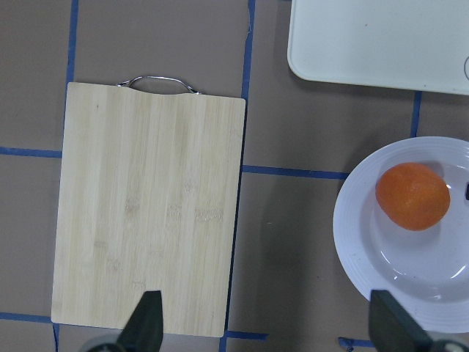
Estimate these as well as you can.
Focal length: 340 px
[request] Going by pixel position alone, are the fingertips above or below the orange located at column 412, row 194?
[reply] In the photo, the fingertips are below the orange located at column 412, row 194.
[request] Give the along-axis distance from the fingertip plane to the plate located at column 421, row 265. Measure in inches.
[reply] The forward offset of the plate located at column 421, row 265 from the gripper's fingertips along the approach axis is 12.5 in.
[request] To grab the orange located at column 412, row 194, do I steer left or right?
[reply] To grasp the orange located at column 412, row 194, the jaws have to slide right.
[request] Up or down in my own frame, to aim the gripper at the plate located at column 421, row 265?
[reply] In the tool frame, the vertical direction toward the plate located at column 421, row 265 is down.
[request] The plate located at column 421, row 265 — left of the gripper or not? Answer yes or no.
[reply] no
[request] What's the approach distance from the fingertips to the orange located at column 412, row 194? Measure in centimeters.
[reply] Depth-wise, along the approach, the orange located at column 412, row 194 lies in front of the fingers by 26.2 cm.
